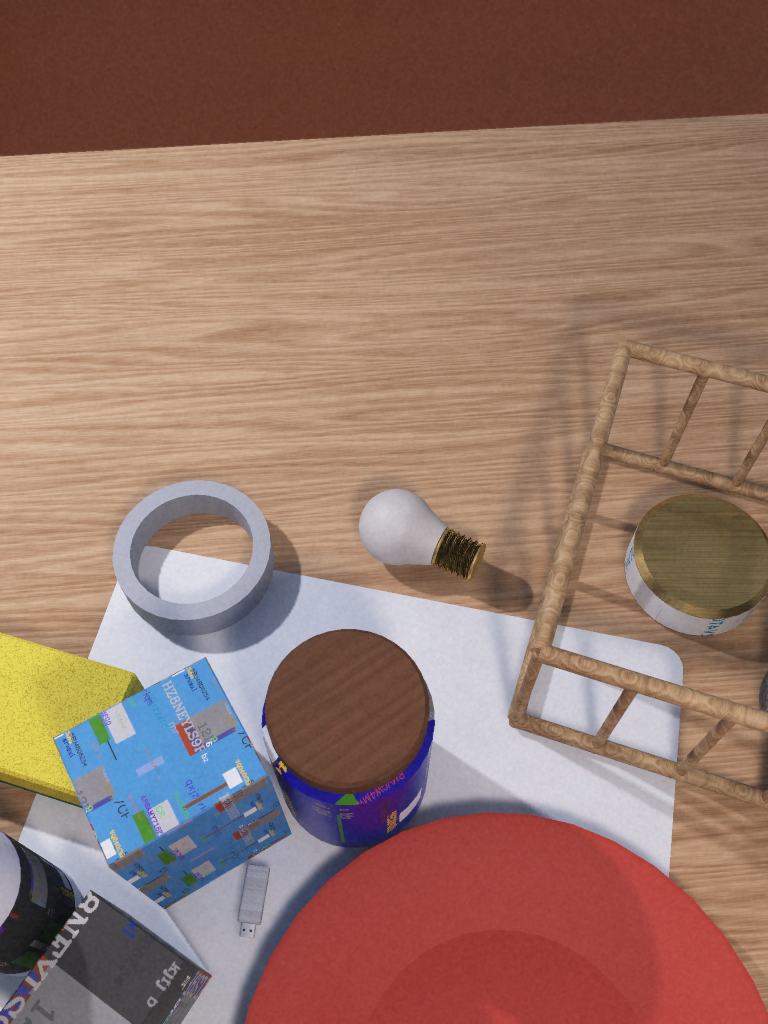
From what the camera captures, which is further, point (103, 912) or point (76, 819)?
point (76, 819)

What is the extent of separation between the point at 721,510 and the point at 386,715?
10.90 inches

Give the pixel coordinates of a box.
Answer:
[173, 785]

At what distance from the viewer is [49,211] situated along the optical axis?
793mm

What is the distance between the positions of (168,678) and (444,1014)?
0.225 meters

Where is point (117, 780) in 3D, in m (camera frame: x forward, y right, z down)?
(0.446, -0.119, 0.120)

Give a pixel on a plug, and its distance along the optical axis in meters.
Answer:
[253,899], 0.533 meters

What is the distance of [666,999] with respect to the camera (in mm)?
507

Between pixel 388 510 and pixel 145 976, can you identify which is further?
pixel 388 510

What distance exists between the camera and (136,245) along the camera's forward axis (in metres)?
0.775

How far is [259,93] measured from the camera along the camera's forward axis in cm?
207.0

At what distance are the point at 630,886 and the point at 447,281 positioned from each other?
17.54 inches

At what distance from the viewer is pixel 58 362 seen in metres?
0.719

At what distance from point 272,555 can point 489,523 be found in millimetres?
143

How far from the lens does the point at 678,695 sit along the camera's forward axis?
1.558ft

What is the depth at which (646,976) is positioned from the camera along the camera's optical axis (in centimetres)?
51.3

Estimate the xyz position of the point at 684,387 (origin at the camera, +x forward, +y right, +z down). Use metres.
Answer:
(0.708, 0.213, -0.088)

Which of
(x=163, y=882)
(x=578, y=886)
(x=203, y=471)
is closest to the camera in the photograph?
(x=163, y=882)

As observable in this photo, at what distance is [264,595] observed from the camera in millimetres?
628
